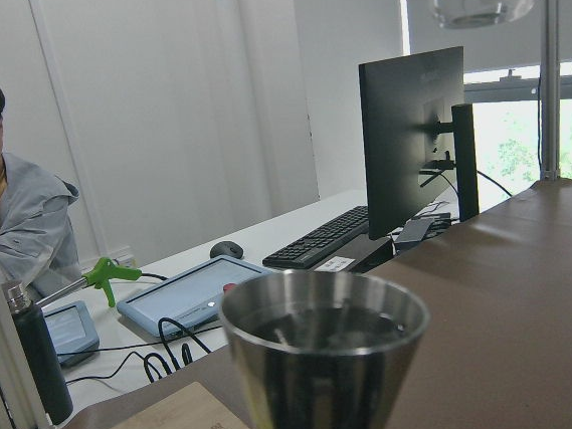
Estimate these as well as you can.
The point at (271,134) has a depth from the camera of 247 centimeters.
Relative to the camera, the point at (210,323) sits at a depth of 90 centimeters.
The camera is separated from the point at (102,18) by 227 centimeters.
The camera sees the point at (200,48) at a depth of 260 centimeters.
Of the pair the point at (293,232) and the point at (161,120), the one farther out is the point at (161,120).
The distance between the lens and the point at (406,207) is 93 centimeters.
Going straight from the point at (161,120) to the point at (102,18) covers 57 centimeters.
